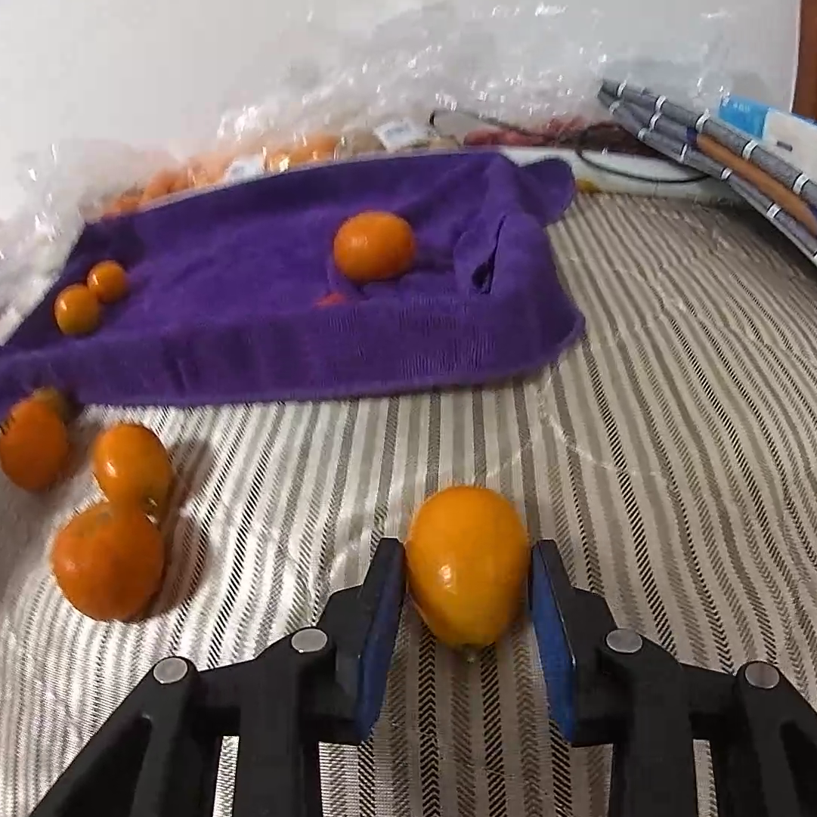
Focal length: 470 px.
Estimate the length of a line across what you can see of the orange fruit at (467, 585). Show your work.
Actual size ≈ 4.1 cm
Opposite edges: (467, 484), (467, 648)
Size in the image = 648 − 484 = 164 px
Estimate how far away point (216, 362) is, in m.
0.167
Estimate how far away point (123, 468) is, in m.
0.130
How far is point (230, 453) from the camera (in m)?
0.163
